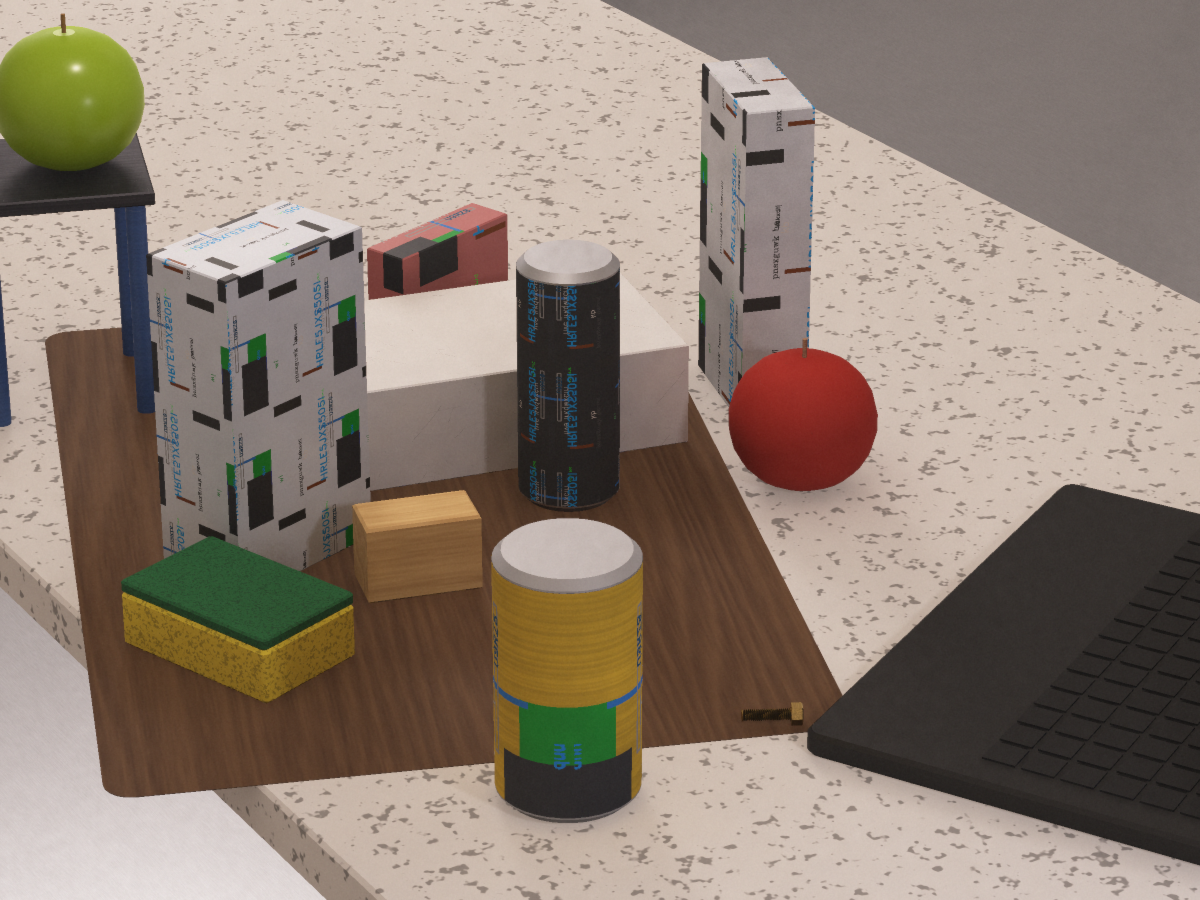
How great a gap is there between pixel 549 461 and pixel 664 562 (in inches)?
3.37

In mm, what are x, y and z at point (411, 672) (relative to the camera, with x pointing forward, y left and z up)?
(1734, 90, -106)

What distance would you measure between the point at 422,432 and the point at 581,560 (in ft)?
1.137

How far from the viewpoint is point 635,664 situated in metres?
1.593

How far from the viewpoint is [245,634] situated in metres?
1.697

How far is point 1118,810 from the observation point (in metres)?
1.598

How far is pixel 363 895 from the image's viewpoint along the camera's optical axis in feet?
5.153

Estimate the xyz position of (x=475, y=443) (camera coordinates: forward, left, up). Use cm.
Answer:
(191.8, 6.6, 0.3)

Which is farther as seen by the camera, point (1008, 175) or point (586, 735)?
point (1008, 175)

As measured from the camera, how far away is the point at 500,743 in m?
1.610

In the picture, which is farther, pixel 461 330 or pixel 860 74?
pixel 860 74

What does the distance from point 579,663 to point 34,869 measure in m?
1.424

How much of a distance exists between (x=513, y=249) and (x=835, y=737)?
629 mm

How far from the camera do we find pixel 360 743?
1.674 metres

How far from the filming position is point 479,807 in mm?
1624

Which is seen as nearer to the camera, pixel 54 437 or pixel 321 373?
pixel 321 373

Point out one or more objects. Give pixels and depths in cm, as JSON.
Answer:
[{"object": "box", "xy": [261, 384], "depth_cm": 176.4}, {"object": "sponge", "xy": [238, 618], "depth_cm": 171.0}]

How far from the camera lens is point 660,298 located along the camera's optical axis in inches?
84.29
